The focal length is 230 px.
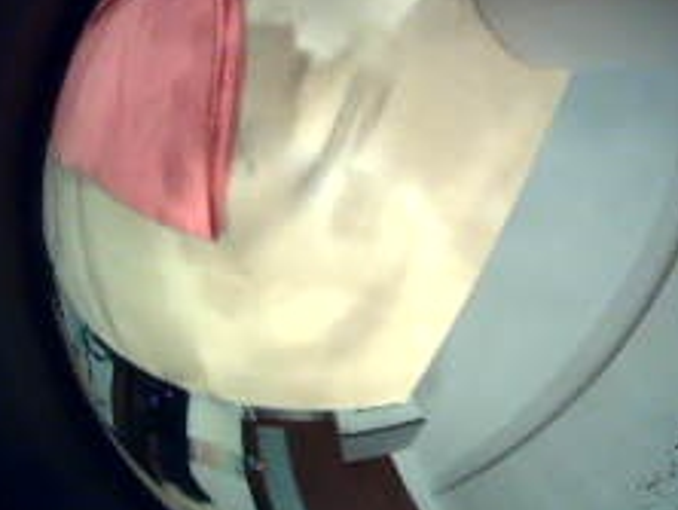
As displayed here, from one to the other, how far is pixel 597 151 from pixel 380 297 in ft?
2.19

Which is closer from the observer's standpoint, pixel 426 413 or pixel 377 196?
pixel 377 196

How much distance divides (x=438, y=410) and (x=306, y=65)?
4.413 ft

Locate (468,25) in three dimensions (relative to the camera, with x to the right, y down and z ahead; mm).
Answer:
(83, -190, 109)

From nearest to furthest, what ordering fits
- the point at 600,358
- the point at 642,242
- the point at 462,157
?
the point at 462,157, the point at 642,242, the point at 600,358

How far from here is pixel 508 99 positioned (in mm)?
140

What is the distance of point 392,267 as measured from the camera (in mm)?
234

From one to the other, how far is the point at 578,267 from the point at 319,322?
24.67 inches

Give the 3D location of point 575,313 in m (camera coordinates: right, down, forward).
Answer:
(0.582, 0.201, 0.384)

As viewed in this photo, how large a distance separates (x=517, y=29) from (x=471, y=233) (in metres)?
0.21

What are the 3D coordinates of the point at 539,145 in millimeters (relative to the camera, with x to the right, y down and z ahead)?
(209, -119, 162)

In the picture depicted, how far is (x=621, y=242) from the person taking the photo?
0.829ft

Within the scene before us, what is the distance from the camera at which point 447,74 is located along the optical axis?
136mm

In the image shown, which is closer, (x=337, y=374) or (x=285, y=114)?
(x=285, y=114)

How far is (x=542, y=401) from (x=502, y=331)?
0.28 metres

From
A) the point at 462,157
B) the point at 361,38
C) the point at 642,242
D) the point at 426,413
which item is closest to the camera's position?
the point at 361,38

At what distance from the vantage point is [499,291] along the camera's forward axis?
0.66 m

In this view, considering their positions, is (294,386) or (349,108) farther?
(294,386)

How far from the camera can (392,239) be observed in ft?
0.71

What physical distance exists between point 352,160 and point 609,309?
2.170 feet

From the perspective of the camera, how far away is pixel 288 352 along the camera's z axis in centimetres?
29.0

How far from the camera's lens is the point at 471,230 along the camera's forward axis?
0.714 feet

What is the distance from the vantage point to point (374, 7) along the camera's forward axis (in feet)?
0.37
